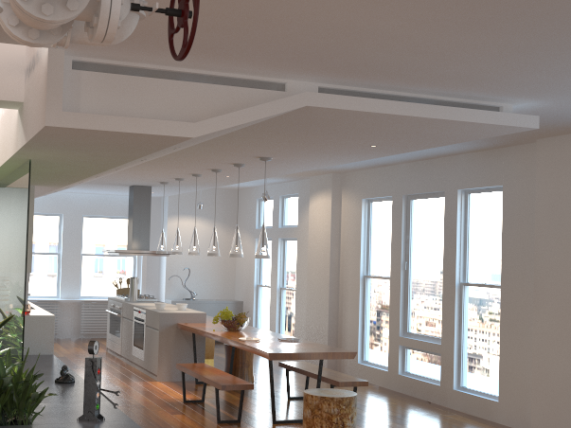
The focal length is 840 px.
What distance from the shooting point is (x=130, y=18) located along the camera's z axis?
2.51m

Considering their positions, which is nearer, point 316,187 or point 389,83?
point 389,83

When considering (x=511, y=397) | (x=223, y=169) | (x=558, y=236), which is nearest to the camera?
(x=558, y=236)

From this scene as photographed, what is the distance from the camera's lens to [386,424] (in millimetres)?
8028

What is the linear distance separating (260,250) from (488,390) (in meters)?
2.74

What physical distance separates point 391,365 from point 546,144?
142 inches

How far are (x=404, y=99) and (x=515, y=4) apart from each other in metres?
2.08

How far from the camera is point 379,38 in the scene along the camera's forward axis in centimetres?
434

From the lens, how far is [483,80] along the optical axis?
534 cm

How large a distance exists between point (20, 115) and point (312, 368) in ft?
14.4

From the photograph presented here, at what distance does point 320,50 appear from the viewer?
15.2 ft

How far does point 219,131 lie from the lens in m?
5.18

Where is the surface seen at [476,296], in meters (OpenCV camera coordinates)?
(1.98, 0.86, 8.87)

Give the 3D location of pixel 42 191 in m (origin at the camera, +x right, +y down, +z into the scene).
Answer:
(-3.03, -0.28, 10.30)

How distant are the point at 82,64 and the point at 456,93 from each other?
2494mm

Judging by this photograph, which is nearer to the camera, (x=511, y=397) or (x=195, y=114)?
(x=195, y=114)

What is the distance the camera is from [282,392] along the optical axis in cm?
962

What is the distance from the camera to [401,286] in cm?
1007

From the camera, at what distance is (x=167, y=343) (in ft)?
33.1

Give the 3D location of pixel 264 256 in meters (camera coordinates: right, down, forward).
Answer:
(-0.20, 0.41, 8.14)

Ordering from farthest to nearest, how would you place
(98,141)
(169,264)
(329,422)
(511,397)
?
1. (169,264)
2. (511,397)
3. (329,422)
4. (98,141)

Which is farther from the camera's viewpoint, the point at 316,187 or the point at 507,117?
the point at 316,187

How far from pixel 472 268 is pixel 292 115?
4.03 m
